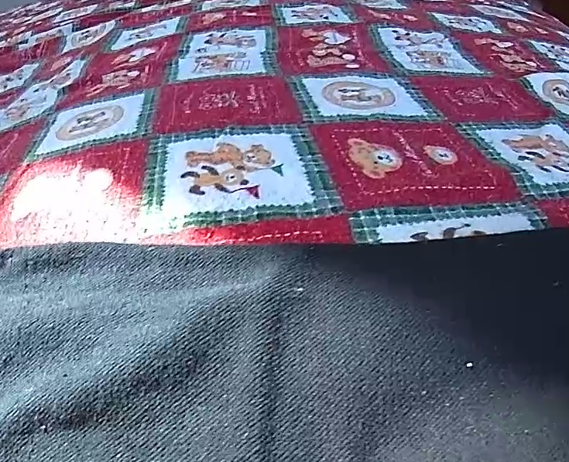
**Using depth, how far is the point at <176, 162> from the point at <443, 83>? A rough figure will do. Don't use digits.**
twenty-three centimetres

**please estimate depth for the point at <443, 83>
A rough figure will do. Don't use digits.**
thirty-six centimetres

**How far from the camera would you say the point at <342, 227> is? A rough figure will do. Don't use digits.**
twenty-one centimetres

